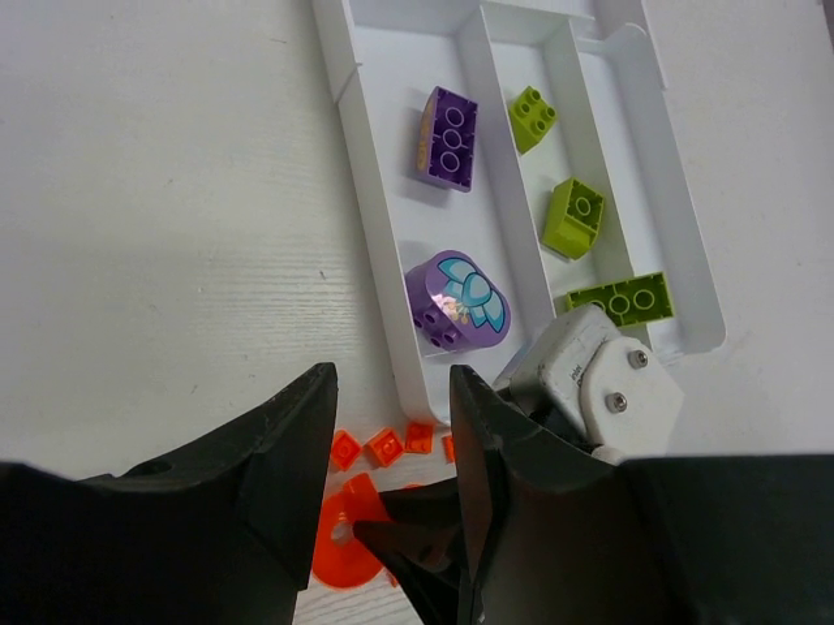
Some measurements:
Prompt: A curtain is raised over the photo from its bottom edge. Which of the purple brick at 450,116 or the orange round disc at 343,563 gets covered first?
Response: the orange round disc

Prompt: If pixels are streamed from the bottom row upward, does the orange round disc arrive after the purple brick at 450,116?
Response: no

